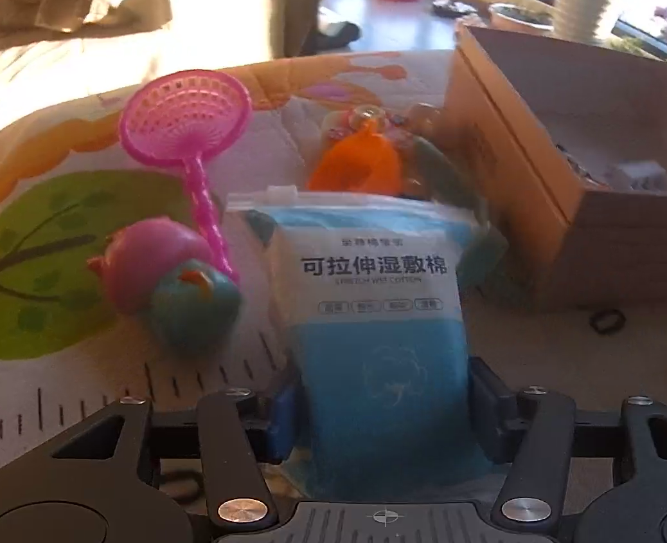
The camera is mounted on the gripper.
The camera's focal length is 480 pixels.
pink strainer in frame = Yes
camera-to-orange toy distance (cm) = 24.1
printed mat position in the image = (x=62, y=409)
